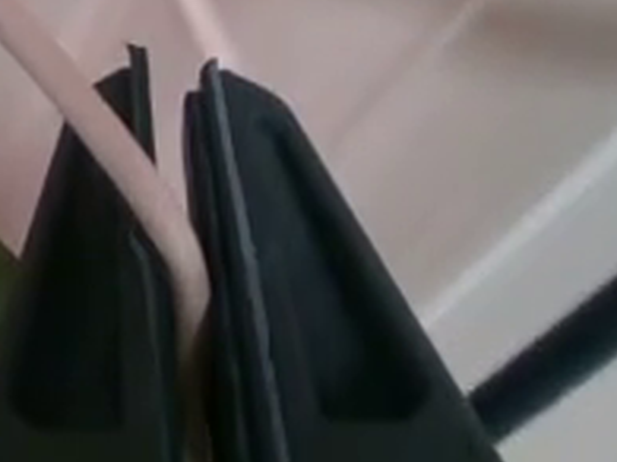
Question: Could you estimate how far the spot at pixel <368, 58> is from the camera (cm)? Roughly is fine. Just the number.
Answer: 57

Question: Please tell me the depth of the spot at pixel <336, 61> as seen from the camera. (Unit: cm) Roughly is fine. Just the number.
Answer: 57

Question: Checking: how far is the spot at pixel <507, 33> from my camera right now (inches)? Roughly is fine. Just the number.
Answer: 23

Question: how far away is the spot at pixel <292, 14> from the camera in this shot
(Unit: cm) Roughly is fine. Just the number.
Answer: 53

